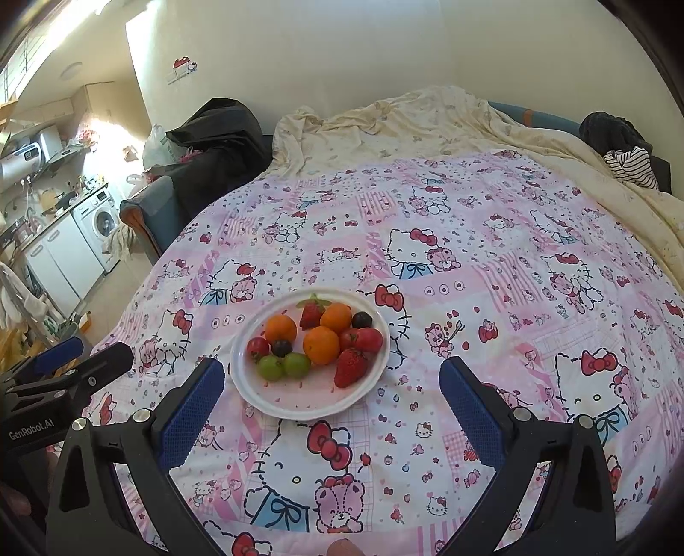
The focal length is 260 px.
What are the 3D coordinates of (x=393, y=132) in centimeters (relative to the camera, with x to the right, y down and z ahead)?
(30.9, -74.9, 112.4)

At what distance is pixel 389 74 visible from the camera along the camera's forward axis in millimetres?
1153

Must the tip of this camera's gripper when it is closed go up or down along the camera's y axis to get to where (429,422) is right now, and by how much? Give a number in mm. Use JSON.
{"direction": "down", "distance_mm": 97}

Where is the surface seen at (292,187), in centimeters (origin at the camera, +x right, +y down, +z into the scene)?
(-12.8, -31.8, 81.7)

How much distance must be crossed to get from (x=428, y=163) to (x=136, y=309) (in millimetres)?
900

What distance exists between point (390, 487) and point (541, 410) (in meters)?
0.163

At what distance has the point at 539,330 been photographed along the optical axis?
9.49 inches

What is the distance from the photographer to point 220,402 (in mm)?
274

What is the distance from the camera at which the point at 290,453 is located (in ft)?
0.739

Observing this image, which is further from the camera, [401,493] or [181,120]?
[181,120]

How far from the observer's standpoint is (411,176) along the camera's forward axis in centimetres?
65.1

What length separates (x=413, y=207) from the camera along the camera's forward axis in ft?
1.721

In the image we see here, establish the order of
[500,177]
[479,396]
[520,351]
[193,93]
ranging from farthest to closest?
[193,93]
[500,177]
[520,351]
[479,396]

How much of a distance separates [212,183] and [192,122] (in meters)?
0.523

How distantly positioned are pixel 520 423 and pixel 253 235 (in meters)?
0.568

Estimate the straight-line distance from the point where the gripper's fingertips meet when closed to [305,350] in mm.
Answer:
178

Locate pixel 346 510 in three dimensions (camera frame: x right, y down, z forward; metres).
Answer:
(0.013, 0.196, 0.167)

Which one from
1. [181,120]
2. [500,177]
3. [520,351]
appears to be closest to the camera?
[520,351]

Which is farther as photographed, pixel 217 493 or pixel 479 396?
pixel 217 493

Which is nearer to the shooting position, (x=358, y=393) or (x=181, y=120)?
(x=358, y=393)

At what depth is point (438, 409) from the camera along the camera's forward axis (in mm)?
224

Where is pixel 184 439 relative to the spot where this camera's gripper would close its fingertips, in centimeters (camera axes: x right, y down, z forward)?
(-5.3, 1.7, -5.9)

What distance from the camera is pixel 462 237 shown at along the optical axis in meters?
0.414

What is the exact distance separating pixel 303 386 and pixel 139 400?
235 millimetres

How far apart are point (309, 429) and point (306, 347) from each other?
9.4cm

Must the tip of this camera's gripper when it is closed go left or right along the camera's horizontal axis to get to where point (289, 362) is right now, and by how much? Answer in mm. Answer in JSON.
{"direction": "left", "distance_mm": 49}

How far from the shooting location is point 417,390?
0.245 m
